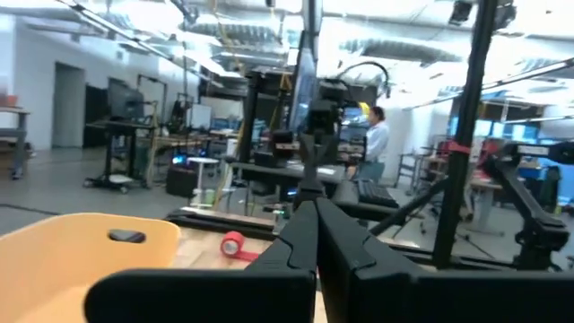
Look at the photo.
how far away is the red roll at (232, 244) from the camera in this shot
Approximately 0.65 m.
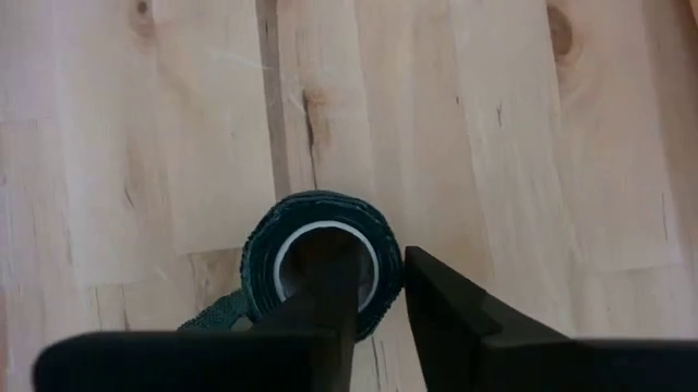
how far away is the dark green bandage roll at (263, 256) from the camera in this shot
Approximately 0.11 m.
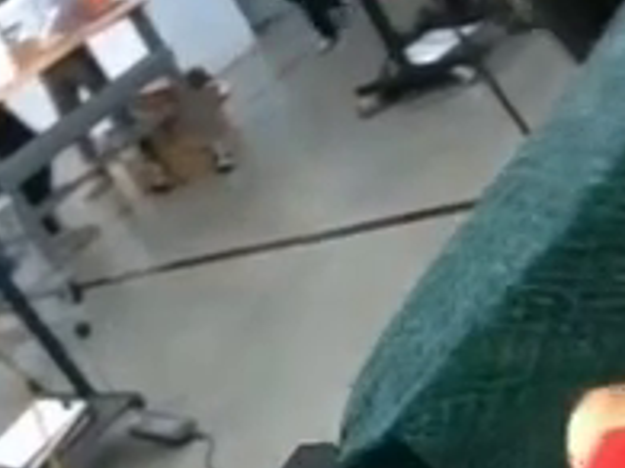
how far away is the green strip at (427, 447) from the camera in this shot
Approximately 0.10 m.
